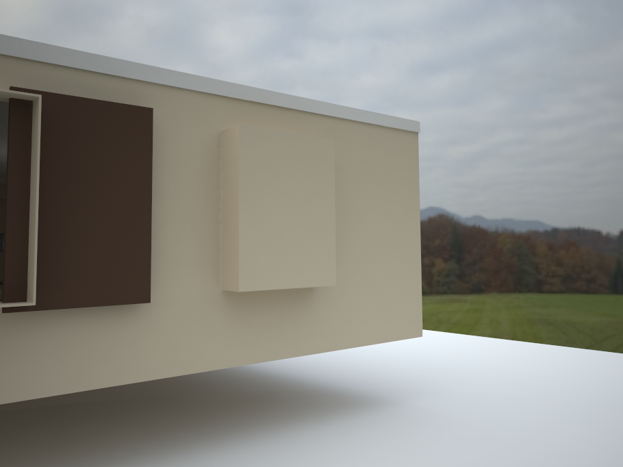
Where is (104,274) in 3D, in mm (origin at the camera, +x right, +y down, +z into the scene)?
(-1469, 286, 4364)

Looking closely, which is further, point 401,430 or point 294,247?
point 401,430

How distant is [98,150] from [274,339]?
2247mm

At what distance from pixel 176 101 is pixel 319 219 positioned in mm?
1607

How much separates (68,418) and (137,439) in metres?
1.18

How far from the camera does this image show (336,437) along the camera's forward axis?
18.3 feet

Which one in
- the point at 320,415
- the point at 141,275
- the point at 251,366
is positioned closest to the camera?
the point at 141,275

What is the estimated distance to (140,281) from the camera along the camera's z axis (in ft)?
14.9

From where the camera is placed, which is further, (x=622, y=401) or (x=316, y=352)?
(x=622, y=401)

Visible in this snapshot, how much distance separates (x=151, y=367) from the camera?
4.72m

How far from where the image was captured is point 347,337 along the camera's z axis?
604cm

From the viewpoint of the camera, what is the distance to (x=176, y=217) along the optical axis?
487 centimetres

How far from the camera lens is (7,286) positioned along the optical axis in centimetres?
396

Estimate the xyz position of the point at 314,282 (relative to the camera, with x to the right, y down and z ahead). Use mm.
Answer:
(28, 432, 5417)

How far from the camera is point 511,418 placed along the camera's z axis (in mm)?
6114

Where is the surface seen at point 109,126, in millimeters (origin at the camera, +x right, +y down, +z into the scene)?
(-1466, -778, 4396)

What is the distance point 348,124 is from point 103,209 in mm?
2730

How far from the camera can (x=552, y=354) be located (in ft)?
31.6

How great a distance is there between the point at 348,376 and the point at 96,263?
4681mm

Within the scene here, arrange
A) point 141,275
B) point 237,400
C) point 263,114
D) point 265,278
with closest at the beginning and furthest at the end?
point 141,275, point 265,278, point 263,114, point 237,400

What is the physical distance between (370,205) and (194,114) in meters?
2.17

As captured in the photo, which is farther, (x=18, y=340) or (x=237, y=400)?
(x=237, y=400)

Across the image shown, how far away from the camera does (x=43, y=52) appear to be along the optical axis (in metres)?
4.22
